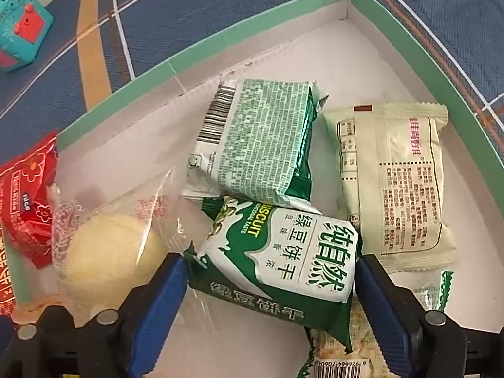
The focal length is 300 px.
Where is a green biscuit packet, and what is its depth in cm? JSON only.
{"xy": [286, 264], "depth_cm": 10.8}
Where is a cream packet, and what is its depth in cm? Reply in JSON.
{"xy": [388, 143], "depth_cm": 13.3}
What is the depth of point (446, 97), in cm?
13.3
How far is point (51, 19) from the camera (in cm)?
25.0
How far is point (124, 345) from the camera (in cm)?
6.3
